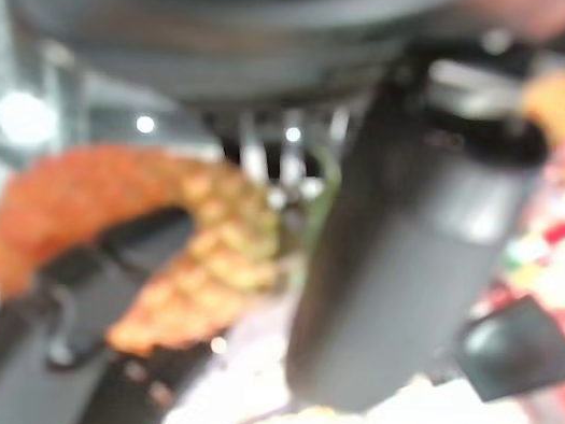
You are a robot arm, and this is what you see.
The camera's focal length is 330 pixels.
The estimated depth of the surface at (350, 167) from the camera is 6.4cm.
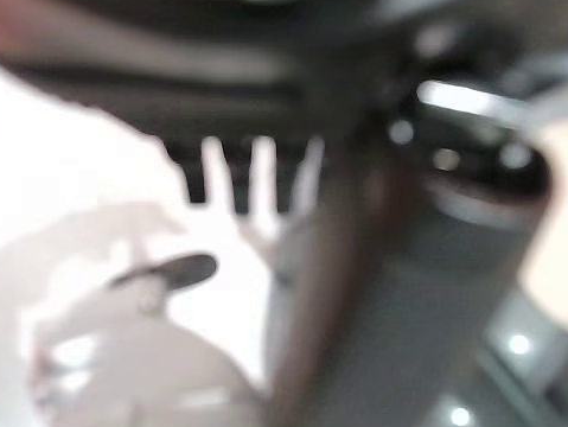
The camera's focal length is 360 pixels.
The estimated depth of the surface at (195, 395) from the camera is 12.1cm.
